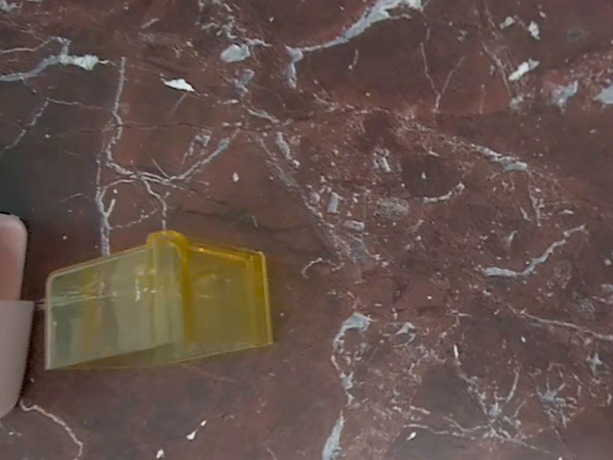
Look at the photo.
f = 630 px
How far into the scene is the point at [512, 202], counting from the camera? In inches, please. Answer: Approximately 8.2 inches.
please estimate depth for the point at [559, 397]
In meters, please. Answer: Somewhere near 0.189 meters.
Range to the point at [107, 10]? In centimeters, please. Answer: It's 31.3 centimeters away.
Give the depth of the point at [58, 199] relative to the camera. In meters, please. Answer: The point at [58, 199] sits about 0.310 meters away.
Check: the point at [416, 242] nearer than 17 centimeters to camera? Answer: no
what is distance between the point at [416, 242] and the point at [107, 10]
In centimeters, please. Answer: I'd say 17.4 centimeters.
